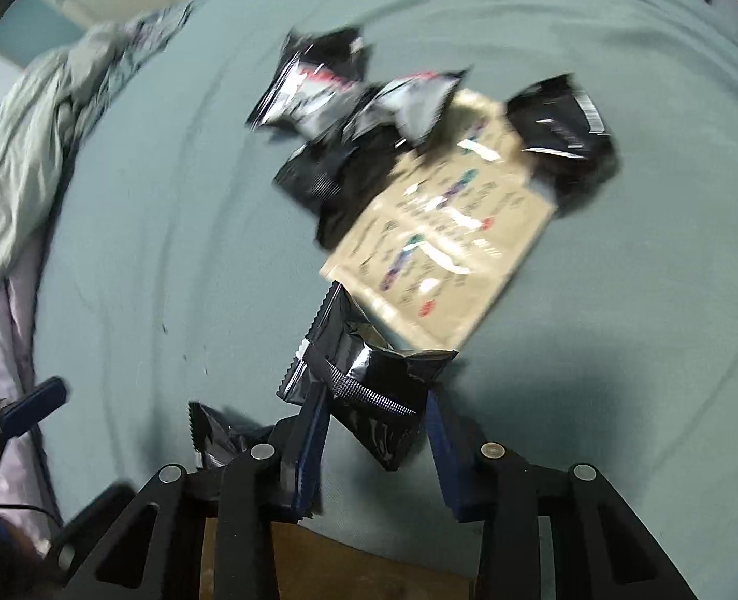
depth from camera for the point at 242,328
0.130 m
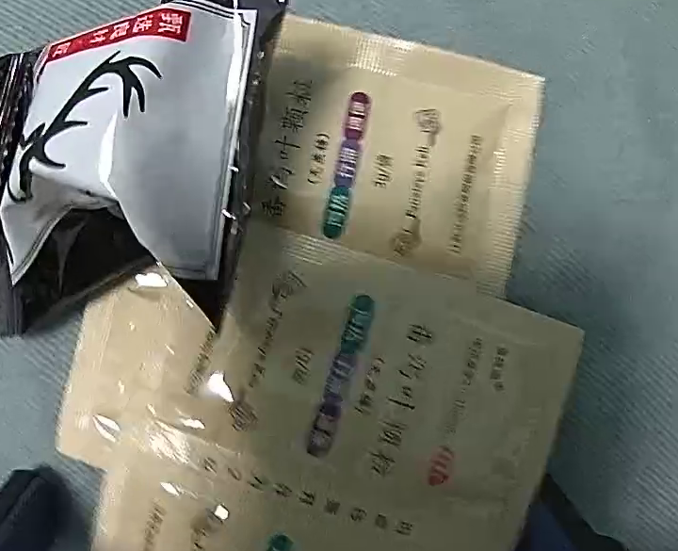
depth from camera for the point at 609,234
0.092 m
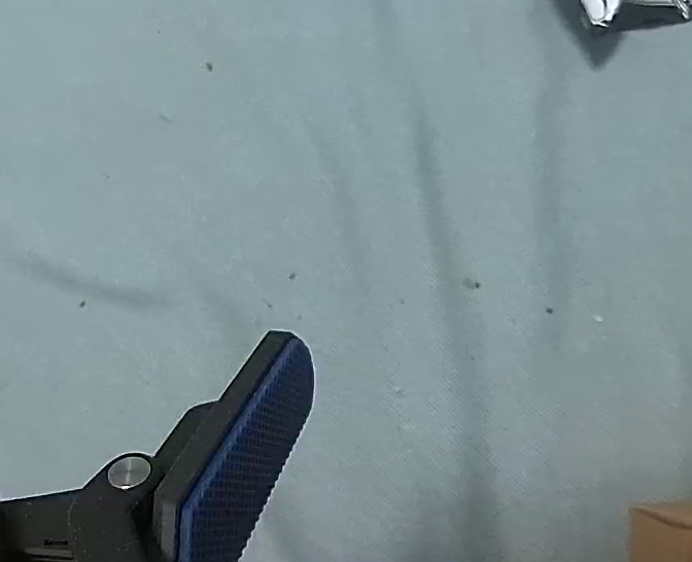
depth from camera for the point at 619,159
0.238 m
